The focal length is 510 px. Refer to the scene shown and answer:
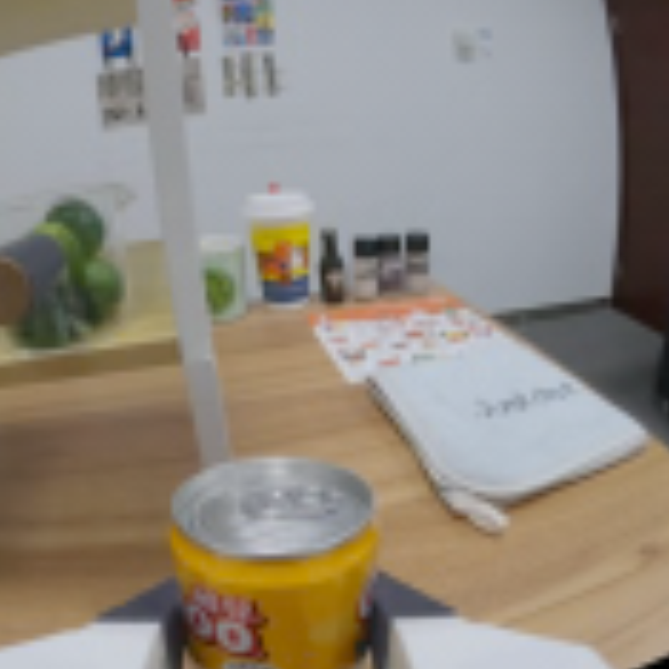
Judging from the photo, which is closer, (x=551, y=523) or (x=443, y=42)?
(x=551, y=523)

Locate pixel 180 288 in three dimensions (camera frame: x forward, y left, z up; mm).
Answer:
(159, 51, 15)

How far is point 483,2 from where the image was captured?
1.874m

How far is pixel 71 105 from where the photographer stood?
158.2 centimetres

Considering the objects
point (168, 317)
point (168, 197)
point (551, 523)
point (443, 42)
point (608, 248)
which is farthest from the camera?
point (608, 248)

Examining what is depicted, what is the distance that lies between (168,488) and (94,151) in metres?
1.769

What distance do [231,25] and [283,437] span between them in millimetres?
1832

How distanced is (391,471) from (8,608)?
10.59 inches

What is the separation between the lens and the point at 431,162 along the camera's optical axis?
208.5 centimetres

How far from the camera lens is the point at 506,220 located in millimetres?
2293

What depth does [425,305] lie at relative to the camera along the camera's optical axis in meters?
0.650

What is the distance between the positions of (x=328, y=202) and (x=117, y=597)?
1920 millimetres

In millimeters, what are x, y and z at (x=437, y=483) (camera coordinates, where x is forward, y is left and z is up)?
(315, -70, -97)

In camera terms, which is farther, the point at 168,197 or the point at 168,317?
the point at 168,317

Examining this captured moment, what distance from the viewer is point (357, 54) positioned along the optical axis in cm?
182.7

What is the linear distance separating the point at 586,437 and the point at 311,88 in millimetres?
1851

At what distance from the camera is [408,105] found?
196.7 cm

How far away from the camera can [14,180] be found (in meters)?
1.606

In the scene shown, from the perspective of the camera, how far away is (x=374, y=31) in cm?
180.9

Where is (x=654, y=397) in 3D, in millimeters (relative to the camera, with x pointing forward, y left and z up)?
(1747, -1346, -254)

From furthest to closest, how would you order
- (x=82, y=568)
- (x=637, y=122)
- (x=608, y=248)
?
(x=608, y=248)
(x=637, y=122)
(x=82, y=568)

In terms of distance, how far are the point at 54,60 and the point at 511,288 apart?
91.88 inches
